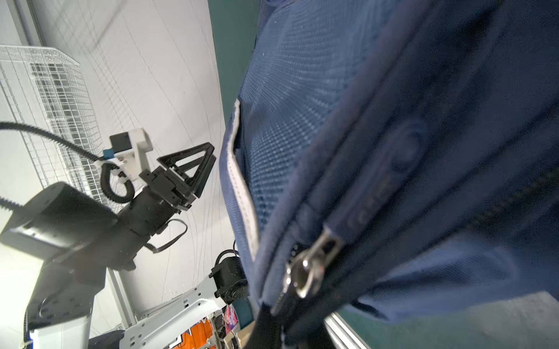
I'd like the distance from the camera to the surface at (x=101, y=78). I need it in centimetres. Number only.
47.7
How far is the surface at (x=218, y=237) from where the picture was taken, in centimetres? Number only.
78.6
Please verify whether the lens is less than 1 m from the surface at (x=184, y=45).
yes
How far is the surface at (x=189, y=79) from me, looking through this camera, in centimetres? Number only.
57.8
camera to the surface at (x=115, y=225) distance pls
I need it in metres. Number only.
0.263
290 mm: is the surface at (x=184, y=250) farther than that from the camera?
yes
